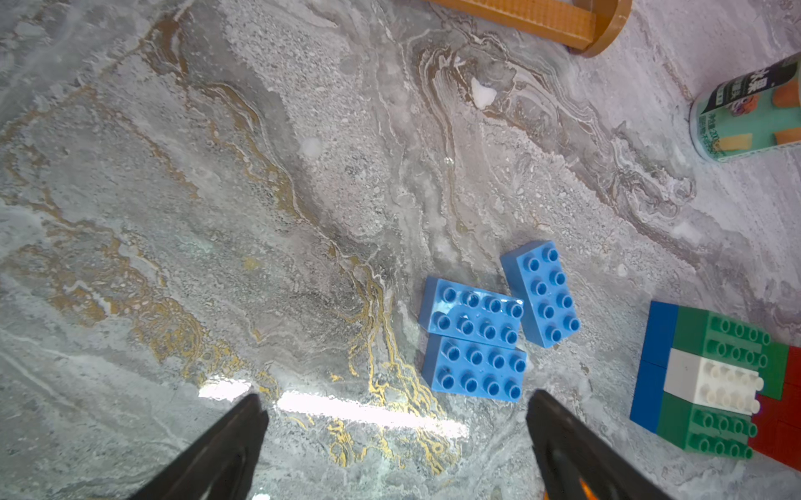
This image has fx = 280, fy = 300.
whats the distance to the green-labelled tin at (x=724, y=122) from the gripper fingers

33.4 cm

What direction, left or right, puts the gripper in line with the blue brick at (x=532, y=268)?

right

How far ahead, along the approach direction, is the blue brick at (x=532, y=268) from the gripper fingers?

9.9 cm

